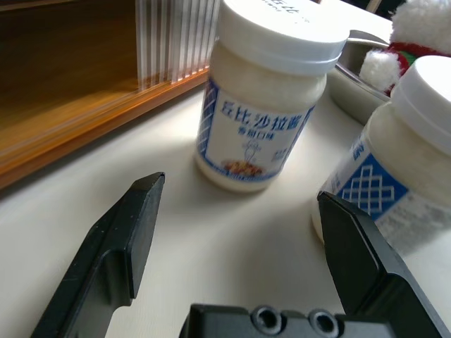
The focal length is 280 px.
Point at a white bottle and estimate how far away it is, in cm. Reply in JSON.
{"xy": [276, 49], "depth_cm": 10.7}
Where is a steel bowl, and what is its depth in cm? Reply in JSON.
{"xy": [356, 96], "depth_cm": 23.5}
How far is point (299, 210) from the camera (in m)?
0.161
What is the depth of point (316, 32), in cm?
11.2
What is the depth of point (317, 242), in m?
0.150
